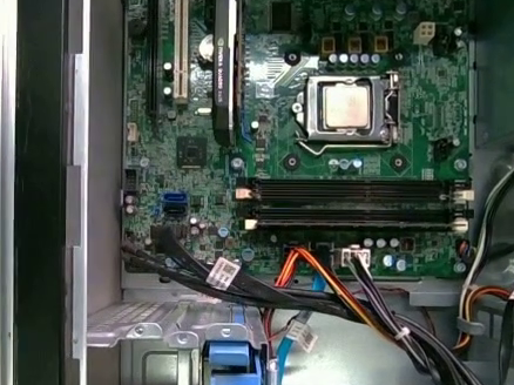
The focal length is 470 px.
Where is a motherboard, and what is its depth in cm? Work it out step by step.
Pixel: (298, 85)
Endpoints: (127, 117), (469, 117)
Span in the image = 469 − 127 = 342 px
Real span ≈ 24.3 cm
Depth = focal length × real span ÷ span in the image = 470 × 24.3 ÷ 342 = 33.4 cm
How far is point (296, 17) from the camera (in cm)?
33.0
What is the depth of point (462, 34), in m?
0.325
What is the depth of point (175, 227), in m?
0.329
